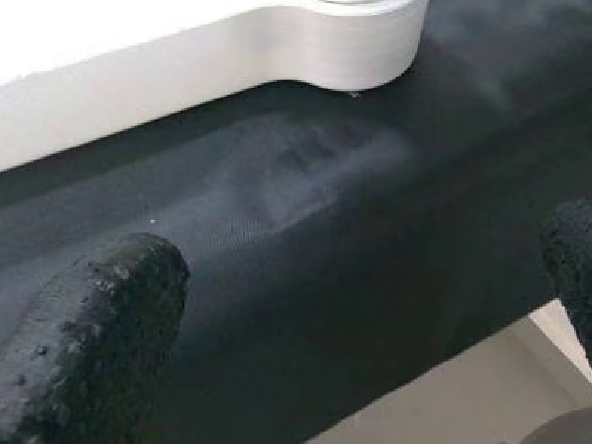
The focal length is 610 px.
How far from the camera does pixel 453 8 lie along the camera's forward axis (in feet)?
0.904

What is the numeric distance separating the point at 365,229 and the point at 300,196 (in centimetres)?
2.9

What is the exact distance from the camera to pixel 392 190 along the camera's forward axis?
0.775ft

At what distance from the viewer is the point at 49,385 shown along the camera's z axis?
6.4cm

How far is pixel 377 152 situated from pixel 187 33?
0.083 metres

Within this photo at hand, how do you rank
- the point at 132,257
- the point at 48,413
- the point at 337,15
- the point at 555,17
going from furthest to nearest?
the point at 555,17, the point at 337,15, the point at 132,257, the point at 48,413

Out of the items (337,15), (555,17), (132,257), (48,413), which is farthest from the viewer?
(555,17)

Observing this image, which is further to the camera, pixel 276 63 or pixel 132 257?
pixel 276 63

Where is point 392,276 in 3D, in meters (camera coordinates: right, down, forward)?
(0.040, 0.023, 0.256)

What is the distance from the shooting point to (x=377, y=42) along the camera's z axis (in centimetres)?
22.7

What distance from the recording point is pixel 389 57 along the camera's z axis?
0.776 ft

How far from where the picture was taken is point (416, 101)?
0.247 meters

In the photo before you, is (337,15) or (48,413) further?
(337,15)

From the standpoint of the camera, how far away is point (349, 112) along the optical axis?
244mm

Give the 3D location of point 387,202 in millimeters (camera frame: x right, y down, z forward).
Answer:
(36, -8, 237)

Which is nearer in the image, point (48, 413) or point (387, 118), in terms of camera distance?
point (48, 413)

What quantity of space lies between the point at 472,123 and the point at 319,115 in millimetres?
63

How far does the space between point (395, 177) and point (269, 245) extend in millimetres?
56

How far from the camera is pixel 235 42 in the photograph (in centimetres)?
22.6

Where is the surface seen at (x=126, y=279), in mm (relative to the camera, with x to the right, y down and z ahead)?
(-22, 7, 81)

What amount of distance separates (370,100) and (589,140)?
104 mm

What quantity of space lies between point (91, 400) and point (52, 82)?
0.547ft

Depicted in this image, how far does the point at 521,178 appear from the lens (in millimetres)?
258
